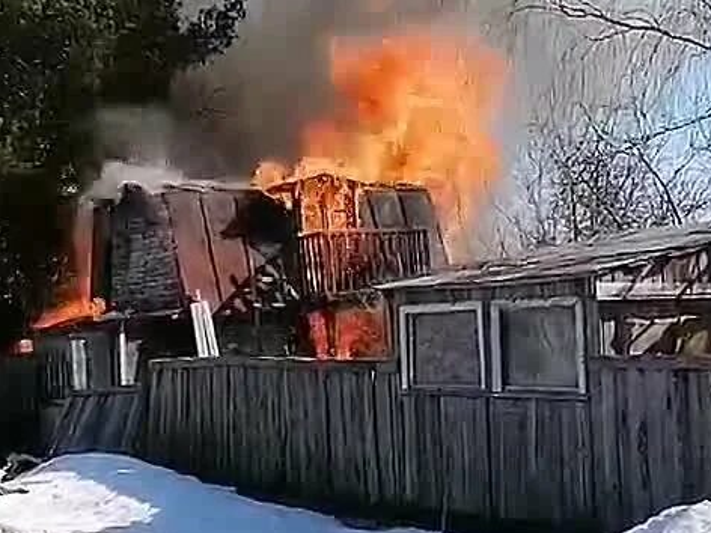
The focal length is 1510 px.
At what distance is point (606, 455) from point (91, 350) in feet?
44.4

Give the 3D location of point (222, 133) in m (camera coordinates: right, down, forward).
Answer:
(-2.55, -2.54, 28.81)

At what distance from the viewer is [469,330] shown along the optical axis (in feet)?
43.5

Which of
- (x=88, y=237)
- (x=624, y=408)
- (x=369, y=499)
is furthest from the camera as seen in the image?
(x=88, y=237)

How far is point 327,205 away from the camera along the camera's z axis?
80.1ft

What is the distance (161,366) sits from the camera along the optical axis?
1881 centimetres

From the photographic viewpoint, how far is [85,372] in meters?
23.0

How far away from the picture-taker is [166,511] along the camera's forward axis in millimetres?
15158

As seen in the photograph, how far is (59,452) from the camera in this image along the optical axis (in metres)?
21.1

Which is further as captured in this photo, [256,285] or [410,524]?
[256,285]

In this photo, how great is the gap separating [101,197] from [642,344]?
50.9ft

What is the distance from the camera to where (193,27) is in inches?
1131

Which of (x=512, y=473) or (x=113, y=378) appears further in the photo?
(x=113, y=378)

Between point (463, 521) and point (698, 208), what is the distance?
11164 mm

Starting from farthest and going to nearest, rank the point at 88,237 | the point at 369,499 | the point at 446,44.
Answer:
1. the point at 88,237
2. the point at 446,44
3. the point at 369,499

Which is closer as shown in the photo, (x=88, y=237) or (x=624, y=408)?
(x=624, y=408)

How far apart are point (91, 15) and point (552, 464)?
1691cm

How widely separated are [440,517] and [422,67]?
40.9ft

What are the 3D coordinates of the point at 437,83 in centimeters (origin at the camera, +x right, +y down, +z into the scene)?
(135, -302, 2501)

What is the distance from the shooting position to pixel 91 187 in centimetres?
2733

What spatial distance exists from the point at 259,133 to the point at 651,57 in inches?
658

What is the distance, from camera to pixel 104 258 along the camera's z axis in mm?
26134

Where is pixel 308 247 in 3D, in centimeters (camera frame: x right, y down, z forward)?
(-77, -30, 2431)
